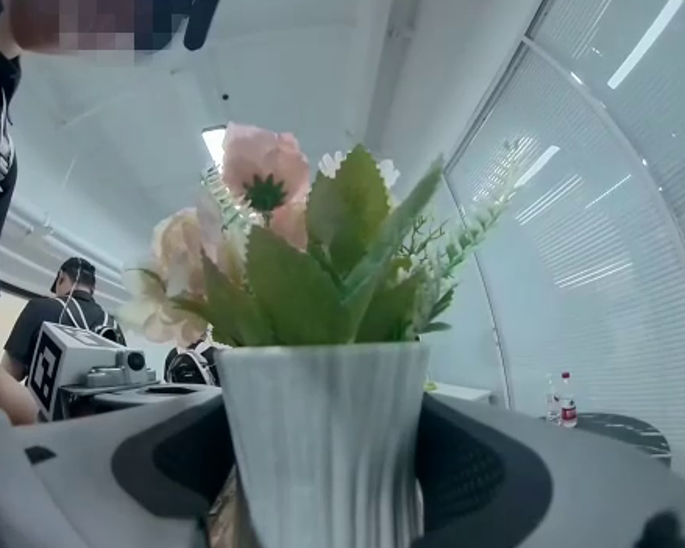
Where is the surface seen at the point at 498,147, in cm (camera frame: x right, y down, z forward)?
(95.7, -75.9, 121.0)

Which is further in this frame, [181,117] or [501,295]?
[181,117]

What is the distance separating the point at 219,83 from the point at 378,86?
5.130ft

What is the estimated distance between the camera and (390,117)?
8.107 ft

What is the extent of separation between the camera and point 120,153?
1.800 m

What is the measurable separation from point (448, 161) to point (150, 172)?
10.423 ft

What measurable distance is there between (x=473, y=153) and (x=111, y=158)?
353.9 cm

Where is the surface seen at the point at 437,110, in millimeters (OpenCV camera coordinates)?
(796, -1325, 1649)

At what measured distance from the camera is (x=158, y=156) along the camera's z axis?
80.45 inches

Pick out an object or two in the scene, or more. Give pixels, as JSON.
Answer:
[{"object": "ribbed white vase", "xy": [322, 395]}]

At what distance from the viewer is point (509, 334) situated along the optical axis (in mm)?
1285

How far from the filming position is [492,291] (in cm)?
142.3

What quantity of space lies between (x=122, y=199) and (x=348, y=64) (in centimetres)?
307.8

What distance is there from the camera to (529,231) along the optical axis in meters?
1.109

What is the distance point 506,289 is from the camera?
130.6 centimetres

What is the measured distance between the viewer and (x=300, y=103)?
6.805 ft

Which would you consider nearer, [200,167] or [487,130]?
[487,130]

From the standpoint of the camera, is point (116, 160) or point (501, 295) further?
point (116, 160)
